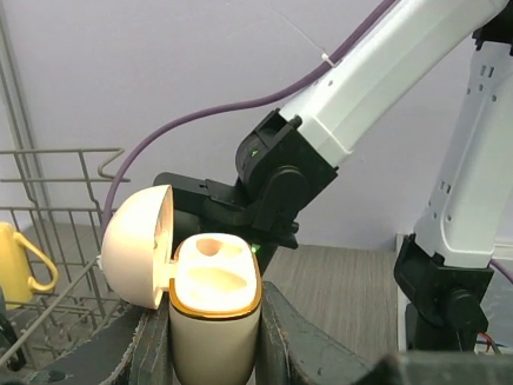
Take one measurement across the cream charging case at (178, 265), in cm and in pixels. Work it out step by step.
True span ≈ 5.1 cm
Opposite edges: (129, 197), (252, 365)
Apparent span = sqrt((252 - 129)^2 + (365 - 197)^2) = 208 px
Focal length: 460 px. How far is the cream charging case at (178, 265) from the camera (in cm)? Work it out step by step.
Distance from the camera = focal length * true span / apparent span = 460 * 5.1 / 208 = 11.3 cm
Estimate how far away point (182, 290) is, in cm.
10.9
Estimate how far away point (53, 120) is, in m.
0.903
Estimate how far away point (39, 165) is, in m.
0.953
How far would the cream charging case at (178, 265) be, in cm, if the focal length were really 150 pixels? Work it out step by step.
Distance from the camera = focal length * true span / apparent span = 150 * 5.1 / 208 = 3.7 cm
